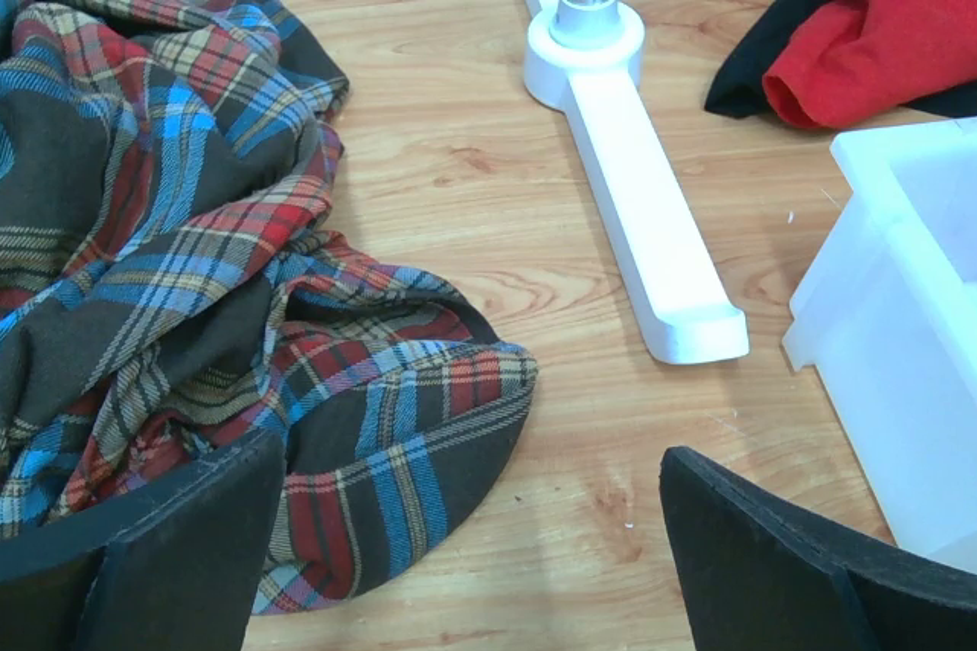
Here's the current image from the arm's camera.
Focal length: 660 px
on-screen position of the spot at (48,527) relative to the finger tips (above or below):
below
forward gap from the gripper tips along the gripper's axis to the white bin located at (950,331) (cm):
3.3
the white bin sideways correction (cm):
right by 11.9
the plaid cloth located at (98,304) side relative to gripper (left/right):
left
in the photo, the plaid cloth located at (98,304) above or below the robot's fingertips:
above
